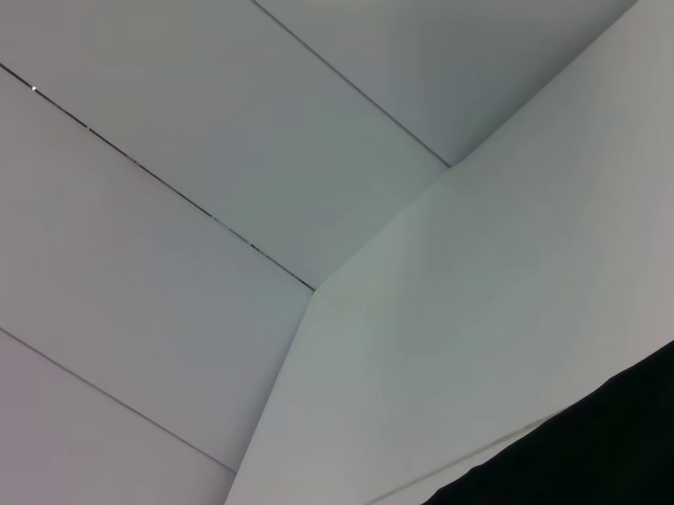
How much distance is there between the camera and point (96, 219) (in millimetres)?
1056

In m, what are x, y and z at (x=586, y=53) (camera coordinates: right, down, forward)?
(0.315, -0.262, 0.837)

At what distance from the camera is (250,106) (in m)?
1.014

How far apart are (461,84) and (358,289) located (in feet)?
1.149

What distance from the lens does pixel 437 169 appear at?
1.024 metres

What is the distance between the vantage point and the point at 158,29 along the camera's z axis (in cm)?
95.8

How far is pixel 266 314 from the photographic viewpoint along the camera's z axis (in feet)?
3.861

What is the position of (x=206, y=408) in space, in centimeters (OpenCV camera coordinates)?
(-22.1, 25.0, 103.7)

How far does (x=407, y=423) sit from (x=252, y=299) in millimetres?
606

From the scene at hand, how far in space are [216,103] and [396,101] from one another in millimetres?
288

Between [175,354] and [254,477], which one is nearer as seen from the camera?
[254,477]

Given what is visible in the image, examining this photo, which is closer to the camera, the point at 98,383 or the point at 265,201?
the point at 98,383

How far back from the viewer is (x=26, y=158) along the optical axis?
1.027m

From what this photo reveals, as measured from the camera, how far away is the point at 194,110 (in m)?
1.035

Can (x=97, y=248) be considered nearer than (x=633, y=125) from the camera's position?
No

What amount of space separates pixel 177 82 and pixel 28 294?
393mm

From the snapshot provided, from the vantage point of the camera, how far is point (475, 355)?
0.587 meters

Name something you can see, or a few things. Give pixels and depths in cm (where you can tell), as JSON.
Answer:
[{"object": "black shirt", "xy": [601, 441]}, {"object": "tiled floor", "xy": [158, 210], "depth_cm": 112.2}]
